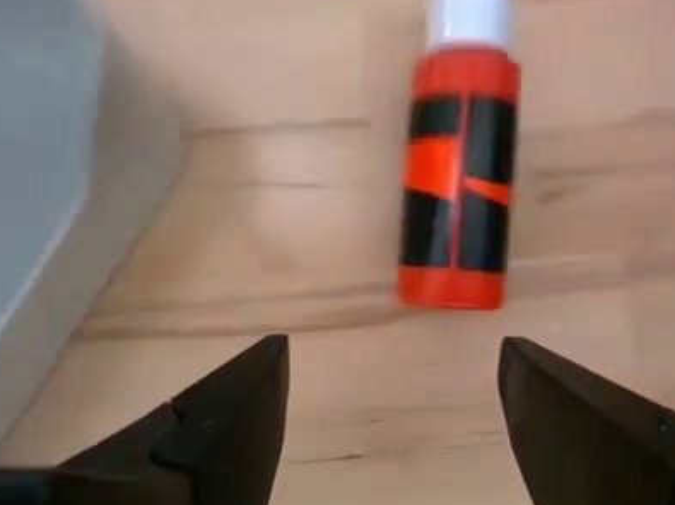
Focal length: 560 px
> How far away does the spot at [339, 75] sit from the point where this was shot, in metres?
~0.192 m
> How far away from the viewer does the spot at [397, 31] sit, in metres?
~0.191 m
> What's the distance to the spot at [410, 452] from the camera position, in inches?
~7.5 in
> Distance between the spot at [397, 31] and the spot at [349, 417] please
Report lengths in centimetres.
~13.4 cm
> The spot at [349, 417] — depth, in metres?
~0.192 m
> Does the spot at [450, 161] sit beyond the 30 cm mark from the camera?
No
